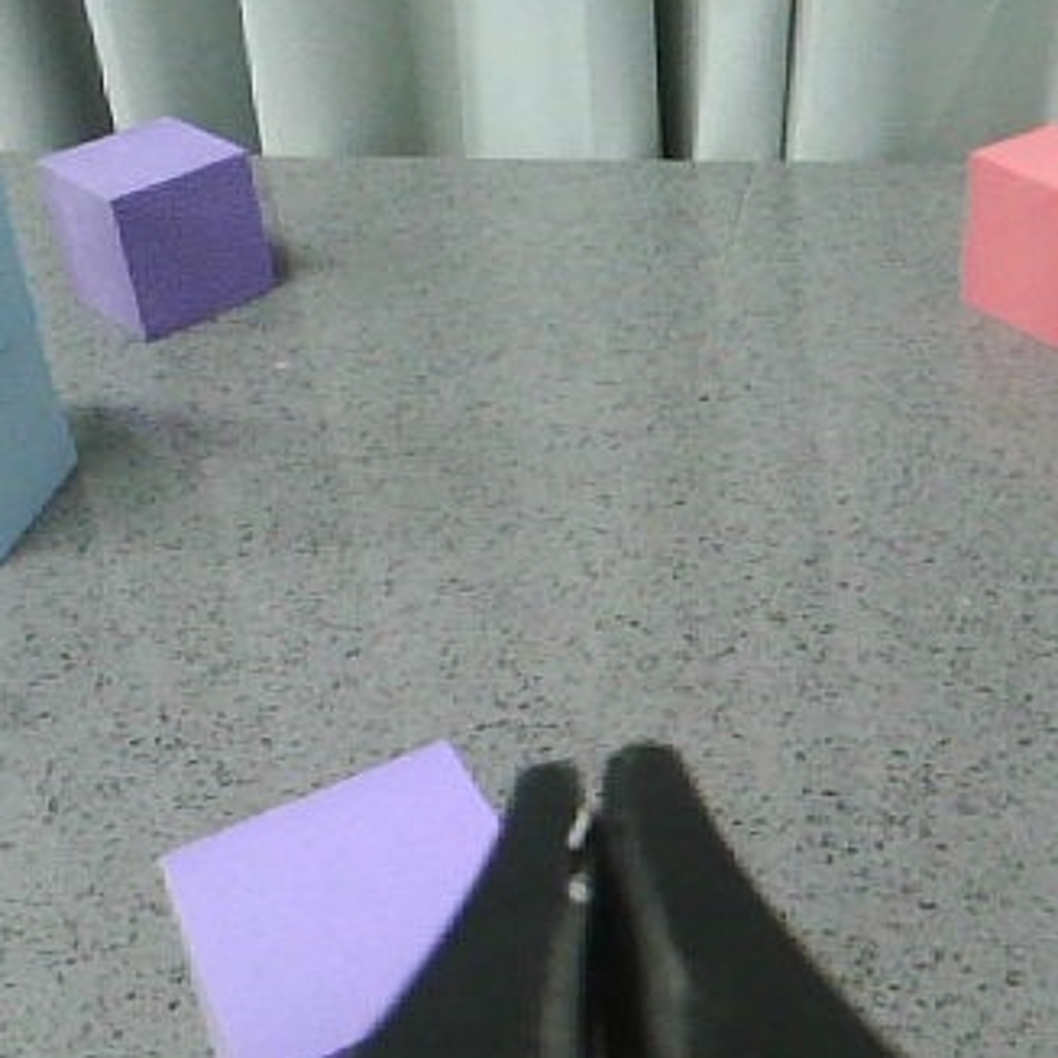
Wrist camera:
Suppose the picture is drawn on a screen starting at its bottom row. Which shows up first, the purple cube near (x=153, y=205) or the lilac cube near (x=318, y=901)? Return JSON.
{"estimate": "the lilac cube"}
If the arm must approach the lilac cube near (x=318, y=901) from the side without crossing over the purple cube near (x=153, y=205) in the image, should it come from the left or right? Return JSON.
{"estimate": "right"}
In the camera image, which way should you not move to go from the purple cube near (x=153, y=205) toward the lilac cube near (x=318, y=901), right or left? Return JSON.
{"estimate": "left"}
